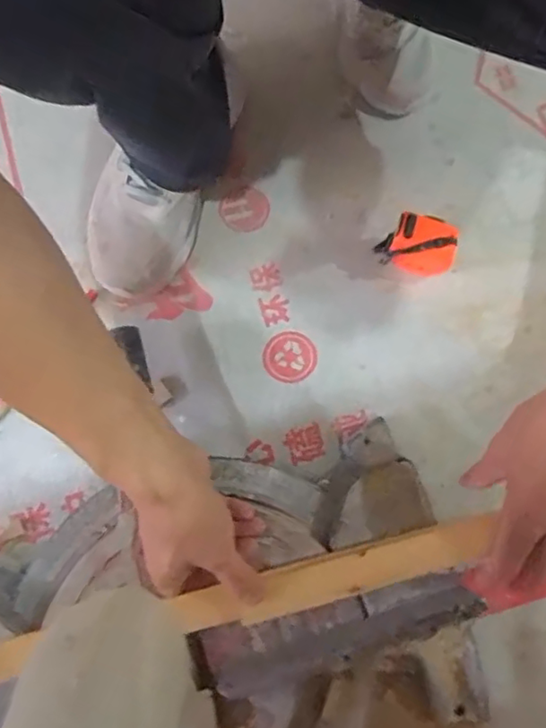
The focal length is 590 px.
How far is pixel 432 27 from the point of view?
47.4 cm

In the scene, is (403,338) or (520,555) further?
(403,338)

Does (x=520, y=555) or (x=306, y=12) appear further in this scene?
(x=306, y=12)

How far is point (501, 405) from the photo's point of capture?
0.578 m

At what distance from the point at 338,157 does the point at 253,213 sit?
0.114m

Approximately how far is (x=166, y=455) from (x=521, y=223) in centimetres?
46.5

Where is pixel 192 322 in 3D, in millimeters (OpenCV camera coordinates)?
(-82, -42, 603)

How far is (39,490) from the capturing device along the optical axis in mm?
561

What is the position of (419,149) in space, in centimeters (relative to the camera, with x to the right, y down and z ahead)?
(16.1, -23.6, 65.4)

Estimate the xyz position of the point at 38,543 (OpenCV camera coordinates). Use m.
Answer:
(-0.218, 0.166, 0.545)

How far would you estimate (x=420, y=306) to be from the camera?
61.1cm

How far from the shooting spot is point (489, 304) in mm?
608

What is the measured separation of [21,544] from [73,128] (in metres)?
0.453

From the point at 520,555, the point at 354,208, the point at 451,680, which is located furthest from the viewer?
the point at 354,208

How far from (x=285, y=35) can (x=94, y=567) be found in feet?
1.905

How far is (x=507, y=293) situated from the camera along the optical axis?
0.607m

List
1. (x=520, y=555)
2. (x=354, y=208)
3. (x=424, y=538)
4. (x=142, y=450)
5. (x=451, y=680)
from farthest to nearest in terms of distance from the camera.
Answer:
1. (x=354, y=208)
2. (x=451, y=680)
3. (x=424, y=538)
4. (x=520, y=555)
5. (x=142, y=450)

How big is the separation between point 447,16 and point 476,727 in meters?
0.591

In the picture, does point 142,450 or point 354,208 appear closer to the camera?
point 142,450

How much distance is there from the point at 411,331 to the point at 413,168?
18.6 cm

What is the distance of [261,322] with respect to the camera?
1.979 feet

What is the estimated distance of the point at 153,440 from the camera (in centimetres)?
36.5

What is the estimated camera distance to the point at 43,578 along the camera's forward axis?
1.617 ft
